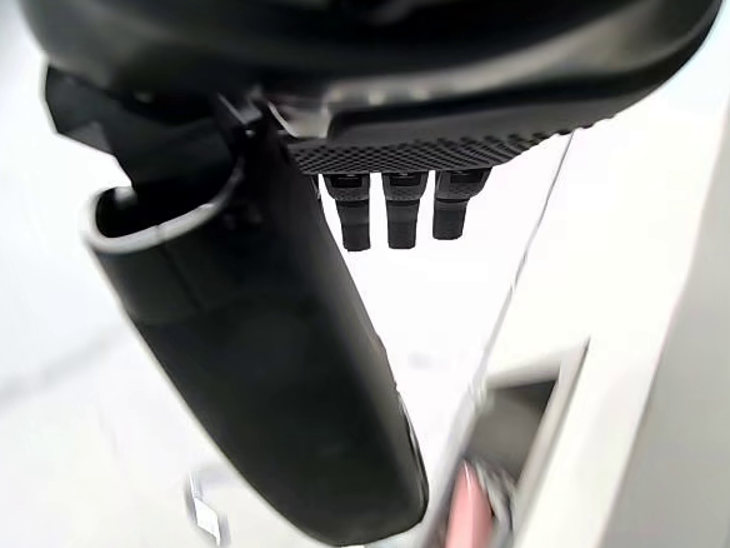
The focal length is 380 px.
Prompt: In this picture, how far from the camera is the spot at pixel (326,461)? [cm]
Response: 7.2 cm.

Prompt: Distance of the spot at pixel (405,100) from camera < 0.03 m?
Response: No.

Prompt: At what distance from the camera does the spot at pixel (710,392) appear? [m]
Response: 0.152 m.

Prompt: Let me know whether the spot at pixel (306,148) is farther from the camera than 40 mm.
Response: Yes.

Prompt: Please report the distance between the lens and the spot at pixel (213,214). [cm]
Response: 5.2 cm.

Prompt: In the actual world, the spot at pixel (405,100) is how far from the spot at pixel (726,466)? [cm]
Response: 19.7 cm.

